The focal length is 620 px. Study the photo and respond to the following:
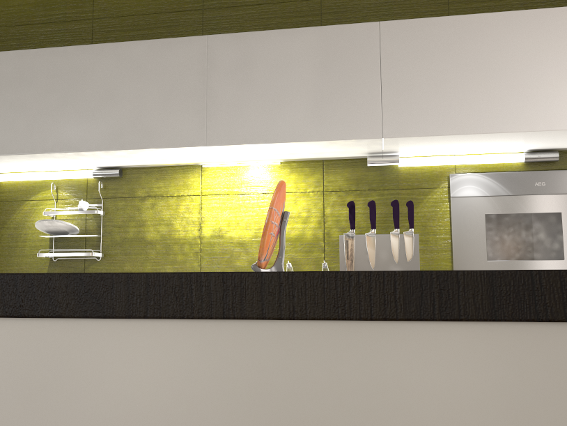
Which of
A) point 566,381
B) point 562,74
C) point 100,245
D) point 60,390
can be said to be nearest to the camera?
point 566,381

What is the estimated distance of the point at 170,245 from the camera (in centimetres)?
261

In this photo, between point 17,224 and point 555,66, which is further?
point 17,224

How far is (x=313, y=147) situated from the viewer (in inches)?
91.4

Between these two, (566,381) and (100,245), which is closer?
(566,381)

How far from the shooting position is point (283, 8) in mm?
2652

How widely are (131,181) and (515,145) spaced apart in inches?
61.7

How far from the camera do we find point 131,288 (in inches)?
28.0

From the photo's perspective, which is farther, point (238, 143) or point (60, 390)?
point (238, 143)

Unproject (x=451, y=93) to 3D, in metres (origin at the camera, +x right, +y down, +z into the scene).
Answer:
(0.58, -0.42, 2.17)

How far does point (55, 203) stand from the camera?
2.71m

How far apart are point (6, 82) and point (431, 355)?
2294mm

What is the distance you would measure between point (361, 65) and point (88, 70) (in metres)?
1.06

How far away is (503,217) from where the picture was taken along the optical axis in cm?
240

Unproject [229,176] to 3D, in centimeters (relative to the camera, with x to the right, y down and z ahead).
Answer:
(-23, -16, 260)

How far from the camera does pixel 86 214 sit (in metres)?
2.69

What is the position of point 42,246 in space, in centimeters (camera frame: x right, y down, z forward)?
(-107, 15, 270)

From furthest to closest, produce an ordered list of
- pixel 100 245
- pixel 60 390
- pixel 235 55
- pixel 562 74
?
pixel 100 245 > pixel 235 55 > pixel 562 74 > pixel 60 390

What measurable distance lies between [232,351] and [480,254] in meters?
1.89

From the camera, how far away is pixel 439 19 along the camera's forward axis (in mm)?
2204

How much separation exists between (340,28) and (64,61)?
1089 mm

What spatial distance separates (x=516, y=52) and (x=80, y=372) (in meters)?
1.92

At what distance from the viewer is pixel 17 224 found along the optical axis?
273cm
